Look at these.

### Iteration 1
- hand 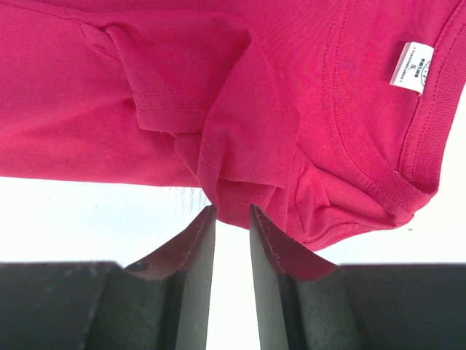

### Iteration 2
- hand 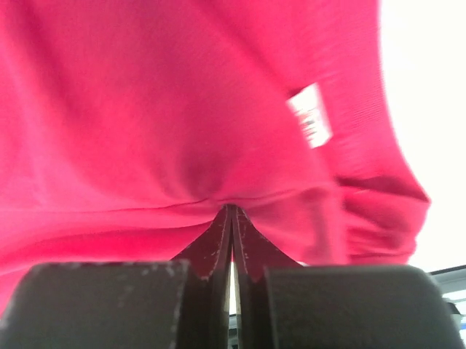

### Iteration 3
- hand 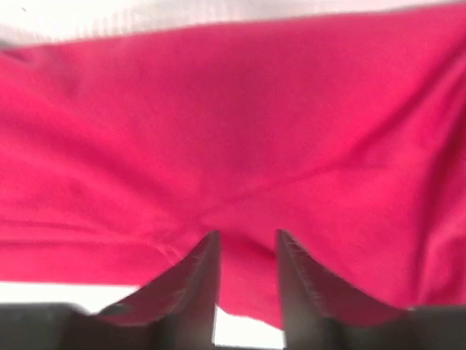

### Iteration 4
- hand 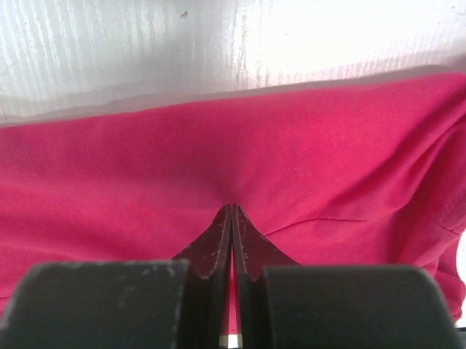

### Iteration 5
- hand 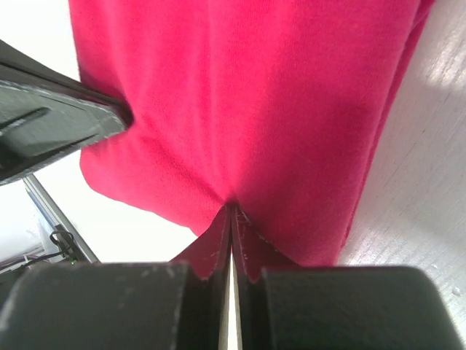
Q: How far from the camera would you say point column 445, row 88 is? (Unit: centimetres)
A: About 8.7 centimetres
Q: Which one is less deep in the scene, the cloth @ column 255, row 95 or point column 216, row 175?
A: The cloth @ column 255, row 95
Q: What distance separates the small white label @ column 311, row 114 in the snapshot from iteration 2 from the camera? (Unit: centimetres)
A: About 12.7 centimetres
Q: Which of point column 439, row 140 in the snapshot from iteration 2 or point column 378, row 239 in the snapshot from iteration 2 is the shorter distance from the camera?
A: Point column 439, row 140 in the snapshot from iteration 2
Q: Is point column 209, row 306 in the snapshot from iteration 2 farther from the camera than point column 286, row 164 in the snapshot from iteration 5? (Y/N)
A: N
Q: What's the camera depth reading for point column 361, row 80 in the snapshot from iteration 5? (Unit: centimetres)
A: About 9.9 centimetres
